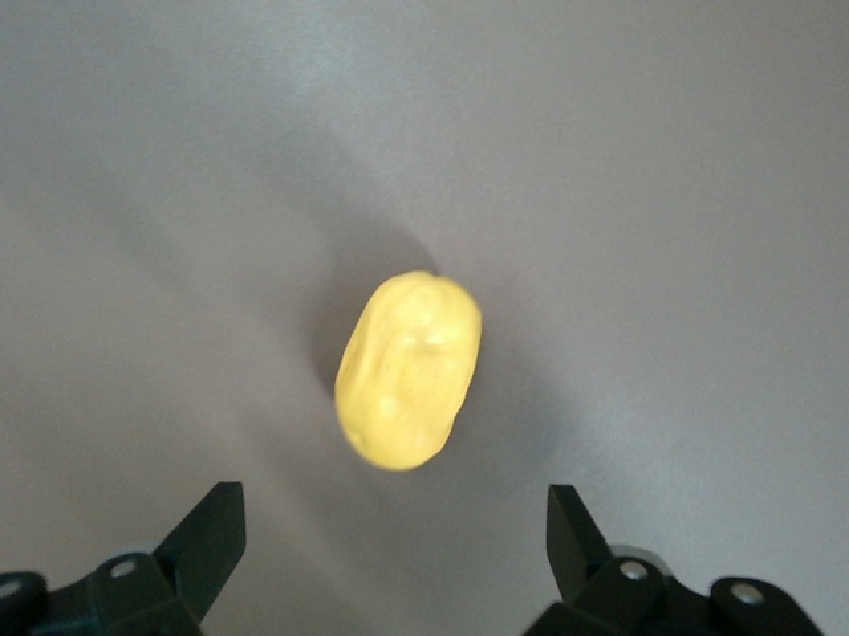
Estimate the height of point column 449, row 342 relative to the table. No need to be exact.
Its height is 0.07 metres.
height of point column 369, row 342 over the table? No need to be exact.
It's 0.06 metres up.
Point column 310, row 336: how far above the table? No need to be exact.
It's 0.00 metres up.
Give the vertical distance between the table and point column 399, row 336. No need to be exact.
Its height is 0.07 metres.
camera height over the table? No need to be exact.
It's 0.25 metres up.
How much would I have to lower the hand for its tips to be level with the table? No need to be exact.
The drop is 0.10 metres.
